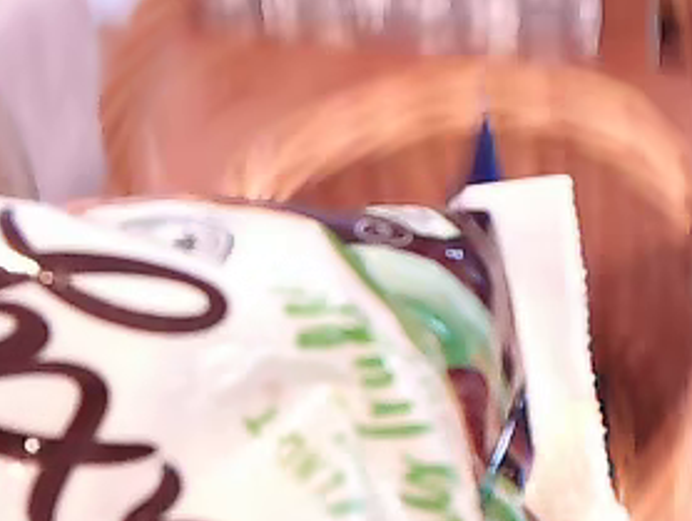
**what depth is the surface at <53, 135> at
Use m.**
0.601 metres

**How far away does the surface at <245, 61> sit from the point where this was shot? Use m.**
0.710 metres

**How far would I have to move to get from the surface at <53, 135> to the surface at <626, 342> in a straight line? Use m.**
0.332 metres

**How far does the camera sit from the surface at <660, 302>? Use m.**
0.386 metres

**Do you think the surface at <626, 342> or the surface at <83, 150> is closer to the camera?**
The surface at <626, 342>

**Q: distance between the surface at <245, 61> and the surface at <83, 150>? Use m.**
0.133 metres

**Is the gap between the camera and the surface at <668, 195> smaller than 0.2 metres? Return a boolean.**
False

